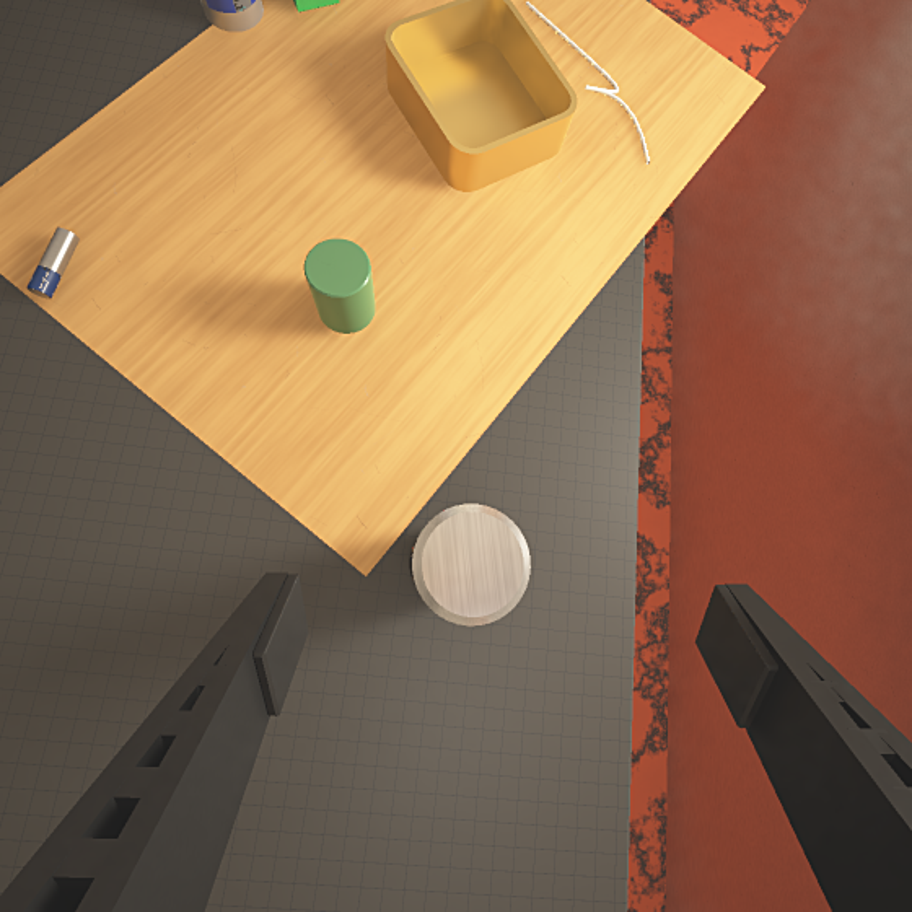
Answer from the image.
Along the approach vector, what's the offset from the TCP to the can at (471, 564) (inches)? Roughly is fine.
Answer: Approximately 4 inches.
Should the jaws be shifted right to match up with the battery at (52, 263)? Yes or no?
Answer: No.
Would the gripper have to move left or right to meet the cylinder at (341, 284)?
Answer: Left.
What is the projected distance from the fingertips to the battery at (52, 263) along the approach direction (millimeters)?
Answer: Approximately 294 millimeters.
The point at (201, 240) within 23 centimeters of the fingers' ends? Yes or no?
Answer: No.
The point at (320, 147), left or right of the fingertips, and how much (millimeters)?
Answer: Left 127 millimeters.
